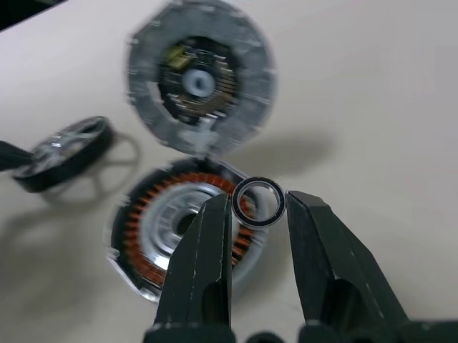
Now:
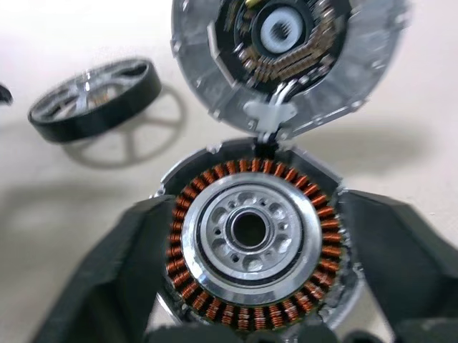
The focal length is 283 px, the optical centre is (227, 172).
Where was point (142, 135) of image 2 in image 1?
[107, 175]
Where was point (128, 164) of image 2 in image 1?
[99, 199]
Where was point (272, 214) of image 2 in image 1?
hidden
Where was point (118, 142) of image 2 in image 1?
[88, 184]
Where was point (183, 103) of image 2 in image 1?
[137, 146]
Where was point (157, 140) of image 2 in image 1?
[121, 177]
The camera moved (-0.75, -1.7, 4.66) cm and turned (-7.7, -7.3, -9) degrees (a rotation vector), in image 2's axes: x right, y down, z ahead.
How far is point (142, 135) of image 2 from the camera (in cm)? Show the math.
Match in image 1: (107, 175)
Lens distortion: small
Corrected for the turn = (107, 175) rotated by (7.7, 7.3, 9) degrees = (150, 122)
Disparity in y = 122 − 135 = -13 px
Pixels from centre = 122 − 172 = -50 px
Depth = (focal length × move down − pixels from centre × move ahead) / disparity = (283 × (-1.7) − (-50) × 4.66) / (-13) = (-481.1 − (-233)) / (-13) = -248.1 / (-13) = 19.1 cm
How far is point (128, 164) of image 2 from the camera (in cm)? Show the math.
Match in image 1: (99, 199)
Lens distortion: small
Corrected for the turn = (99, 199) rotated by (7.7, 7.3, 9) degrees = (141, 144)
Disparity in y = 144 − 164 = -20 px
Pixels from centre = 144 − 172 = -28 px
Depth = (focal length × move down − pixels from centre × move ahead) / disparity = (283 × (-1.7) − (-28) × 4.66) / (-20) = (-481.1 − (-130.48)) / (-20) = -350.62 / (-20) = 17.5 cm
